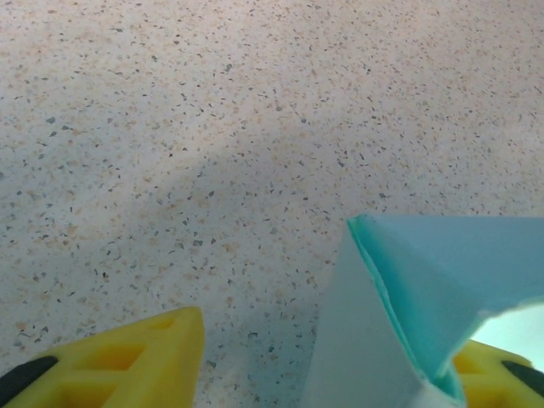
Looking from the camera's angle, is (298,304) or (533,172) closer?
(298,304)

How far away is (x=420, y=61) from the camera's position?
0.26m

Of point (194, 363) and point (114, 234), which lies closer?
point (194, 363)

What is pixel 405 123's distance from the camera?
0.747 feet

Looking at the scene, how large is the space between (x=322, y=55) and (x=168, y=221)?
16.3 cm

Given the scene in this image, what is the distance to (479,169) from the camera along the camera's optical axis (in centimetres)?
22.4

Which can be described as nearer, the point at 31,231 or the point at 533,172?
the point at 31,231

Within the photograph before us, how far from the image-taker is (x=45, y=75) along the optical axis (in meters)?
0.19

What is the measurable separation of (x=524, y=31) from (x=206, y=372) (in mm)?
385

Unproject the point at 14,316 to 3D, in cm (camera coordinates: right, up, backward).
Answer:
(-11.0, -4.8, -13.9)

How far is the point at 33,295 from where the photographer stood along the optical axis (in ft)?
0.47

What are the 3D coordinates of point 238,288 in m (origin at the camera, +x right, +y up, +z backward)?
(-0.016, -0.042, -0.162)

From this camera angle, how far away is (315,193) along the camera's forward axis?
192mm

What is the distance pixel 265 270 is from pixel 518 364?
0.386ft

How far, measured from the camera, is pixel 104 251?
0.16m

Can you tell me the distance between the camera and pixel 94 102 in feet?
0.62

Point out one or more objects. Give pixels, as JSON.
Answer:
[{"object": "box", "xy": [425, 280]}]

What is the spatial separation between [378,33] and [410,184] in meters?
0.13
